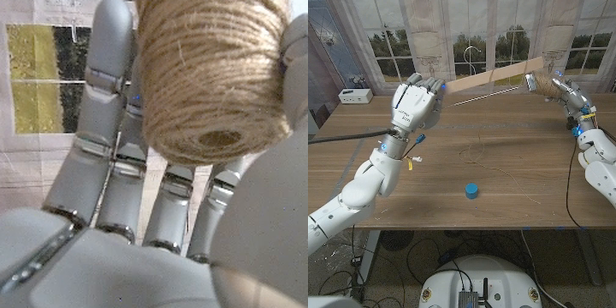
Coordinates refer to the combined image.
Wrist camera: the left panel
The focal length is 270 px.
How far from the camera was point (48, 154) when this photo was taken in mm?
461

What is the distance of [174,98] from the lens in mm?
93

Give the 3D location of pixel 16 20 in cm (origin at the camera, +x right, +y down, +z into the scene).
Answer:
(-20.2, -18.3, 45.8)

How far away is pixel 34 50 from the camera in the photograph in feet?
1.509

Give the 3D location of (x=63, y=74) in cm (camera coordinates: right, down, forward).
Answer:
(-14.0, -11.2, 46.4)

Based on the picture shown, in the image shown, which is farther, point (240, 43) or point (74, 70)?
point (74, 70)

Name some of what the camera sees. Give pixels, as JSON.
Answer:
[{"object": "thread spool", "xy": [212, 50]}]

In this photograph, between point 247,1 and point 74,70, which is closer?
point 247,1

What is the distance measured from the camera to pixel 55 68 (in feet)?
1.517

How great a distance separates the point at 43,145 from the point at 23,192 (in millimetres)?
75

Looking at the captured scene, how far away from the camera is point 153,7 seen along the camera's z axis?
105mm

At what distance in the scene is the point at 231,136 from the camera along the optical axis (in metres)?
0.095

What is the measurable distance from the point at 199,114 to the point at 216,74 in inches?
0.50

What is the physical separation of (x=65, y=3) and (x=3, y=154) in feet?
0.781

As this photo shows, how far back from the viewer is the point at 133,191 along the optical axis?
0.113 meters

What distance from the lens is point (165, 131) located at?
0.096m
